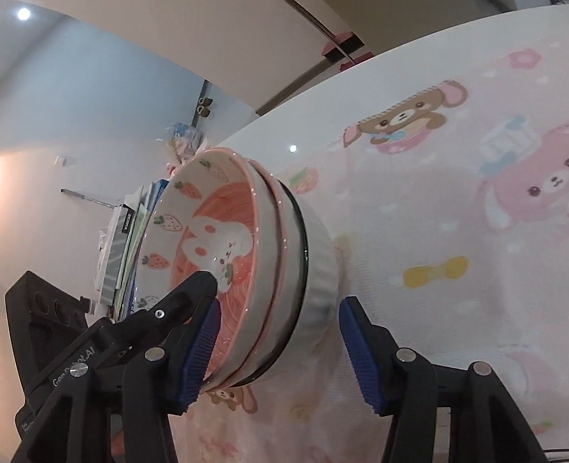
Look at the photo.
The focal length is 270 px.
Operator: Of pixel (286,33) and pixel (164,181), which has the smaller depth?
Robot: pixel (164,181)
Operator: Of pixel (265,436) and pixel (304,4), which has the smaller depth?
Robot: pixel (265,436)
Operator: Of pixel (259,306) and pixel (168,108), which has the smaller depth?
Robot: pixel (259,306)
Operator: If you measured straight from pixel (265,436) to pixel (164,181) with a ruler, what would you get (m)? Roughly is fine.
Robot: 0.40
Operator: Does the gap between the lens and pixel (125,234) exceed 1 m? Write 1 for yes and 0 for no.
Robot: 0
